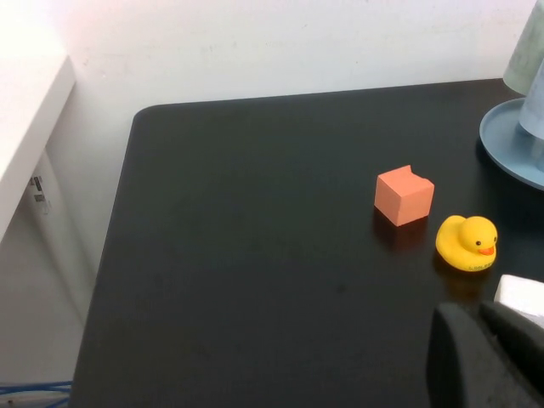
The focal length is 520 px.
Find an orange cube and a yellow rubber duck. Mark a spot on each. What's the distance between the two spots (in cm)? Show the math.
Orange cube: pixel (403, 199), depth ≈ 48.7 cm
Yellow rubber duck: pixel (465, 240), depth ≈ 45.3 cm
Offset in the image plane ≈ 5.8 cm
Depth offset = 48.7 − 45.3 = 3.4 cm
Total distance = √(offset in the image plane² + depth offset²) = √(5.8² + 3.4²) = 6.7 cm
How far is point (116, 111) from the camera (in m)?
0.70
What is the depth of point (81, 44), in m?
0.64
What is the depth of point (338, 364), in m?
0.39
